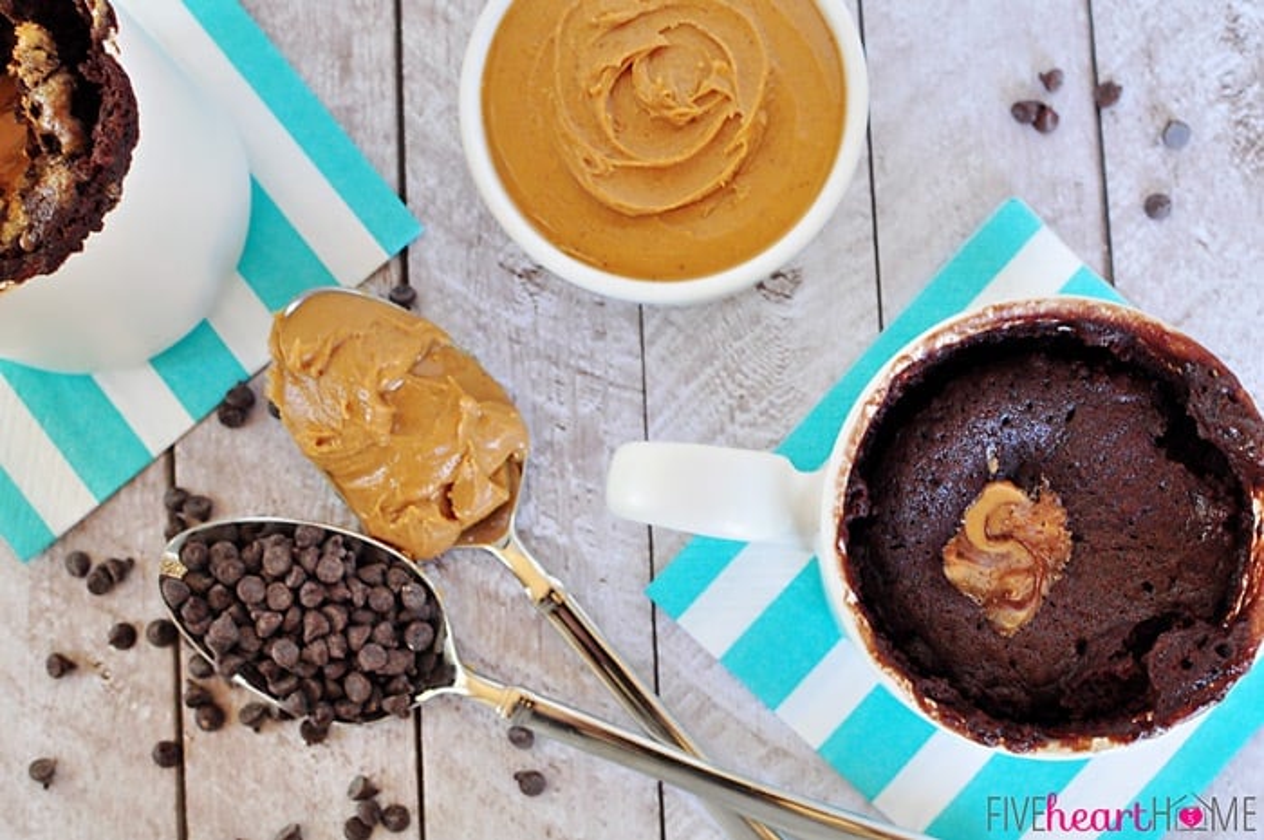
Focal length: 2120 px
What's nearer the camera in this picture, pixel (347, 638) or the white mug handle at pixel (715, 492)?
The white mug handle at pixel (715, 492) is nearer the lens.

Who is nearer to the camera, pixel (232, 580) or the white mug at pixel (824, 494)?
It's the white mug at pixel (824, 494).

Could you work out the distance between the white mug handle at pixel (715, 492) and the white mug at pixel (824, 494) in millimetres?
Just about 21 mm.

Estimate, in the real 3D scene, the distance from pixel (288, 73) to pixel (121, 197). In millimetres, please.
Straight line: 77 mm.

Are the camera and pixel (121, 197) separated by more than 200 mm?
Yes

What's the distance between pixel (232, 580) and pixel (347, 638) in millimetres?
approx 29 mm

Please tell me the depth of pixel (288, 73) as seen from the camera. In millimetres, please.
I'd estimate 494 mm.

